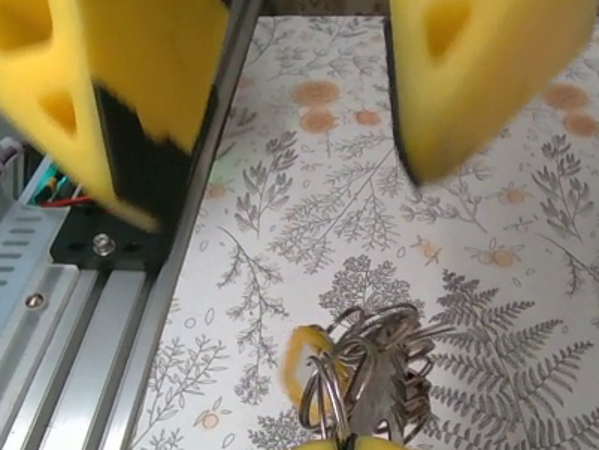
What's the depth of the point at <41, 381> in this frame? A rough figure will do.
Approximately 31 centimeters

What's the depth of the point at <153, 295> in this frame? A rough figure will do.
Approximately 35 centimeters

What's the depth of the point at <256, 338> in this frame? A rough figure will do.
Approximately 32 centimeters

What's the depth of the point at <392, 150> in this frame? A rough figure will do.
Approximately 43 centimeters

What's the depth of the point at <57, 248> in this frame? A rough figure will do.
Approximately 37 centimeters

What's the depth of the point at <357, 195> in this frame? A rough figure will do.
Approximately 40 centimeters

